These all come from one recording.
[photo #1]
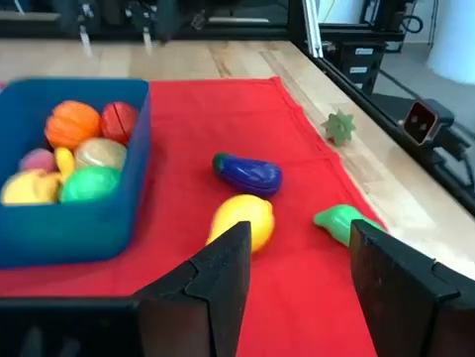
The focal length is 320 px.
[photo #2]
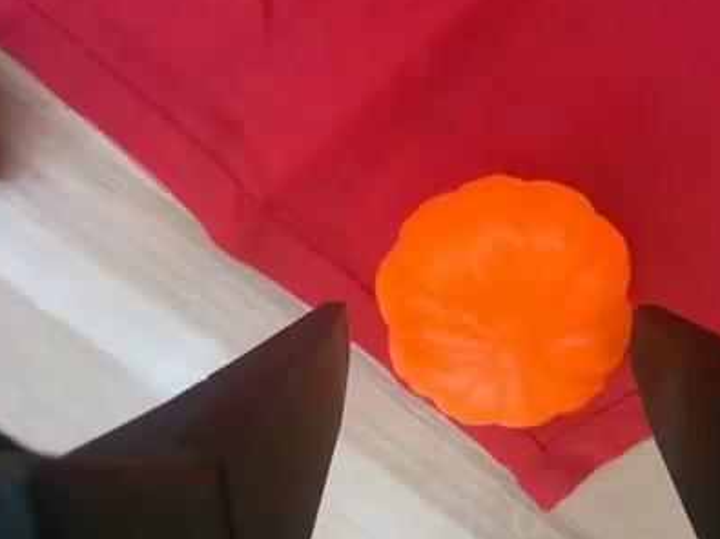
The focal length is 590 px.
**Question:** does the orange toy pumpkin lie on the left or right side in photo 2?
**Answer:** right

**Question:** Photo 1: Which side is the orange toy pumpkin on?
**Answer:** left

